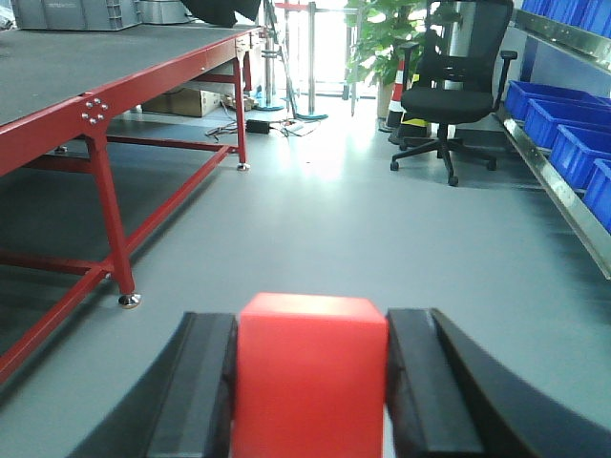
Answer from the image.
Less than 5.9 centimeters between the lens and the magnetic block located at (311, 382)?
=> nope
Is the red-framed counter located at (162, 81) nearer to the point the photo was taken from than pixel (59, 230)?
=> yep
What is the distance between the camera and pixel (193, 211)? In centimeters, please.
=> 234.3 centimeters
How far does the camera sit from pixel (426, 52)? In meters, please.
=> 2.852 meters
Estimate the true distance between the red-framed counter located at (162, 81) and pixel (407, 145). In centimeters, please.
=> 181.9 centimeters
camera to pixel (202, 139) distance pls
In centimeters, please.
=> 328.0 centimeters
